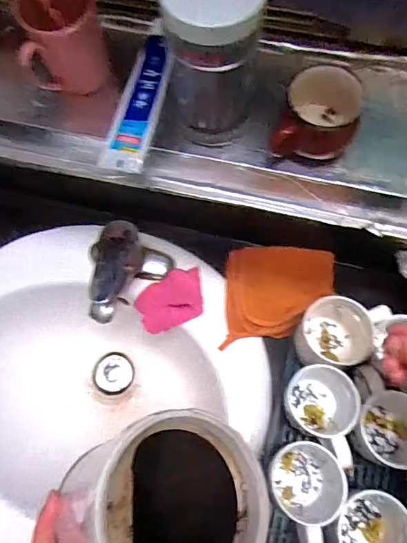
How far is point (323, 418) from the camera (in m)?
0.492
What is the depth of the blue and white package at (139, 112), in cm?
54.6
